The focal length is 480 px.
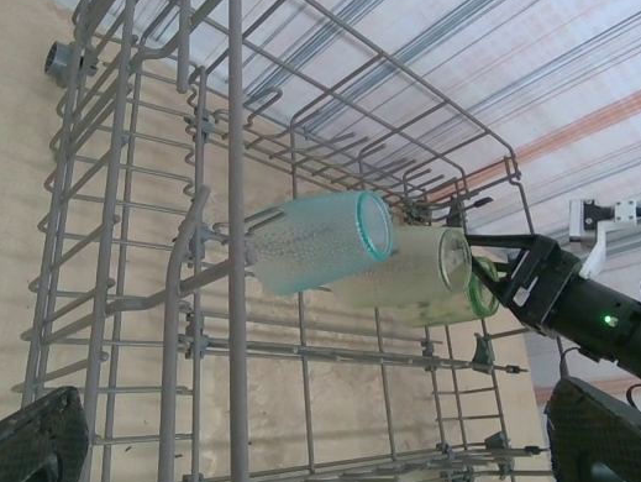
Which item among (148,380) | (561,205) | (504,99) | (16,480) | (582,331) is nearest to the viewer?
(16,480)

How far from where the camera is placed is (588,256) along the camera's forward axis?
42.1 centimetres

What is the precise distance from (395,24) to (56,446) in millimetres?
493

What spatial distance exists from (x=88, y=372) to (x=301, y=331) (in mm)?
298

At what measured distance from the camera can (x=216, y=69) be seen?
1.708 ft

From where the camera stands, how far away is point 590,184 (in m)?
0.754

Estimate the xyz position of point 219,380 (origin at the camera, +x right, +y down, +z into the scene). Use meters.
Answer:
(-0.083, 0.114, 0.393)

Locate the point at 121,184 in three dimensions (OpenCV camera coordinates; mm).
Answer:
(-161, -46, 385)

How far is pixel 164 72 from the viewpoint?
1.503 feet

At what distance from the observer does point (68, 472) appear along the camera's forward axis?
0.290ft

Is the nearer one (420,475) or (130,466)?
(130,466)

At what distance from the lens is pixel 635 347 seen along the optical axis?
38.1 cm

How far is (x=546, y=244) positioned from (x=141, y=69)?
38.2 cm

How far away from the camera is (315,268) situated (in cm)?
36.8

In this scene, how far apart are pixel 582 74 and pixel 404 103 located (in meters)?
0.202

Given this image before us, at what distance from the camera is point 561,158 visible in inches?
27.36

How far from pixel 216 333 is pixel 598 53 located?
0.497 meters

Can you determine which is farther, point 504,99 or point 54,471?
point 504,99

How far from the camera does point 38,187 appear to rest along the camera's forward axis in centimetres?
34.0

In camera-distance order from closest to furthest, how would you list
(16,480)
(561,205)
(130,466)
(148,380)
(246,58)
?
1. (16,480)
2. (130,466)
3. (148,380)
4. (246,58)
5. (561,205)

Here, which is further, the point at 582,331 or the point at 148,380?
the point at 582,331

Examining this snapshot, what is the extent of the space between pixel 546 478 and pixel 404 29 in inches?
26.69

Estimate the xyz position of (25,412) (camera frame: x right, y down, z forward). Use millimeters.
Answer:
(-49, 29, 78)
